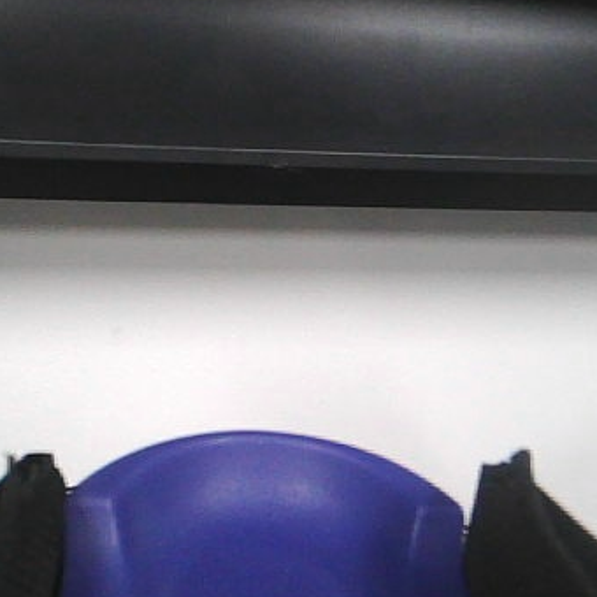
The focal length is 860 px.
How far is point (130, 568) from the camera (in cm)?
11.3
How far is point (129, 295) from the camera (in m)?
0.407
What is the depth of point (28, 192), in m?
0.321
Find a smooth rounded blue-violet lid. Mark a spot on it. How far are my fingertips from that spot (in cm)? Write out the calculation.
Where the fingertips would meet: pixel (272, 520), depth ≈ 11.6 cm
Smooth rounded blue-violet lid: pixel (264, 580), depth ≈ 11.9 cm
Forward = object depth − fingertip depth = 11.9 − 11.6 = 0.3 cm
Right of the fingertips ≈ -0.1 cm
Down from the fingertips ≈ 0.9 cm
Distance = √(forward² + right² + down²) = √(0.3² + (-0.1)² + 0.9²) = 1.0 cm
